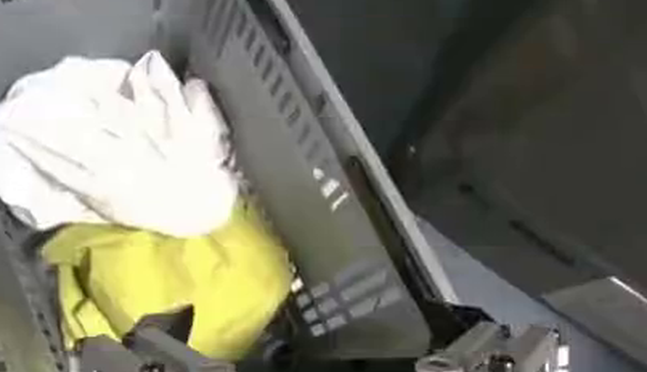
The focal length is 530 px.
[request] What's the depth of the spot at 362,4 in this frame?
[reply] 785 mm.
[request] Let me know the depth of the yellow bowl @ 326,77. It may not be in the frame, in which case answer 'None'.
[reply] None
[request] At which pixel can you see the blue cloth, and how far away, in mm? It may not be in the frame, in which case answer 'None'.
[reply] None
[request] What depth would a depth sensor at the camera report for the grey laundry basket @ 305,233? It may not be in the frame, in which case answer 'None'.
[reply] 510 mm.
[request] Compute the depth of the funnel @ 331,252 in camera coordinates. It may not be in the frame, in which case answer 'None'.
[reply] None
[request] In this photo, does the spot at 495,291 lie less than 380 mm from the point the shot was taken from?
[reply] No.
